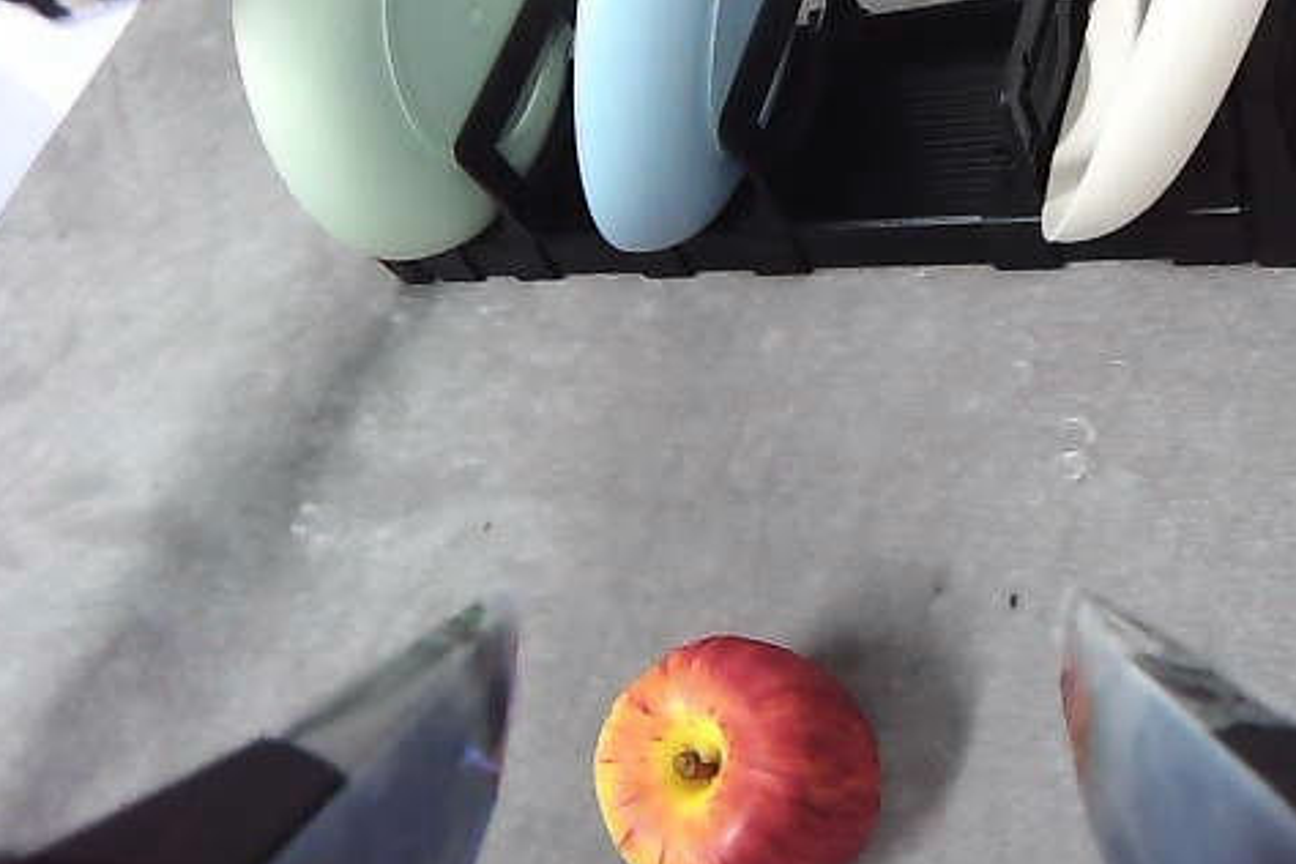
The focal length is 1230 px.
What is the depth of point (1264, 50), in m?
0.318
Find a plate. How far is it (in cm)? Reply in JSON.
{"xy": [373, 15], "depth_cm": 42.9}
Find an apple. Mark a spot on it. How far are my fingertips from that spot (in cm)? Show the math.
Where the fingertips would meet: at (791, 625), depth ≈ 13.4 cm
Apple: at (736, 758), depth ≈ 30.7 cm
Forward = object depth - fingertip depth = 30.7 - 13.4 = 17.3 cm
Right of the fingertips ≈ -1.4 cm
Down from the fingertips ≈ 6.7 cm
Straight-line distance = √(forward² + right² + down²) = √(17.3² + (-1.4)² + 6.7²) = 18.6 cm
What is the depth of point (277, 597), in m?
0.512
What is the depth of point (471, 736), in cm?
11.2
